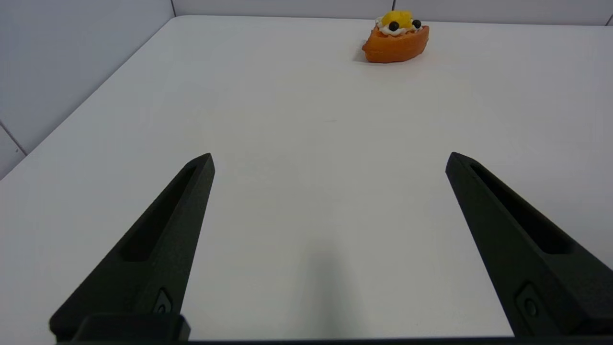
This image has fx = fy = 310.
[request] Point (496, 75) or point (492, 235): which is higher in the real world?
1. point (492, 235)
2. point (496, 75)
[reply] 1
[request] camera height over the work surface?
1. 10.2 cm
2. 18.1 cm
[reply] 2
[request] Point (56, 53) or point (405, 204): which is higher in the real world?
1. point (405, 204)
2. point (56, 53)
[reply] 2
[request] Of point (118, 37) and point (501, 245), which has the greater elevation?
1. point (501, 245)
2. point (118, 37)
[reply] 1
